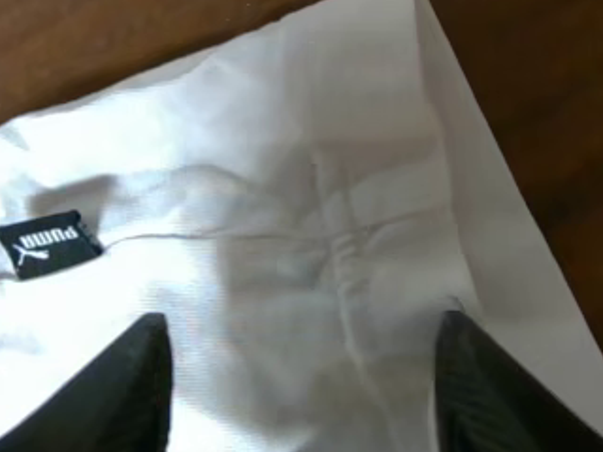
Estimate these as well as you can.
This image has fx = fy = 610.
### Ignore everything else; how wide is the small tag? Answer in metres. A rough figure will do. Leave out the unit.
0.01

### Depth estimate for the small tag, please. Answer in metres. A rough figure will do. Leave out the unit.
0.11

